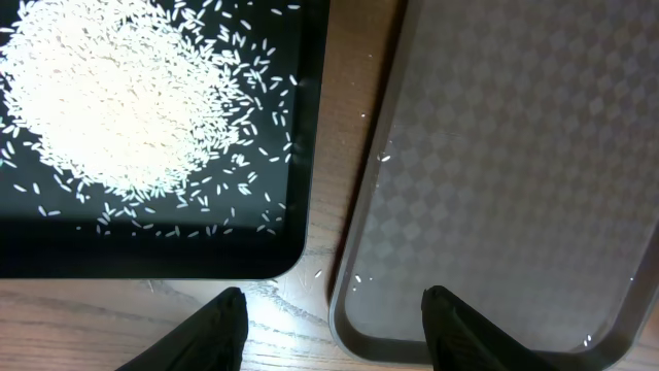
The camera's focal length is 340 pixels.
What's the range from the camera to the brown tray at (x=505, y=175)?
25.7 centimeters
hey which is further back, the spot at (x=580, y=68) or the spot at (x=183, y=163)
The spot at (x=580, y=68)
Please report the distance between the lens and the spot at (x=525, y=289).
28.6 centimeters
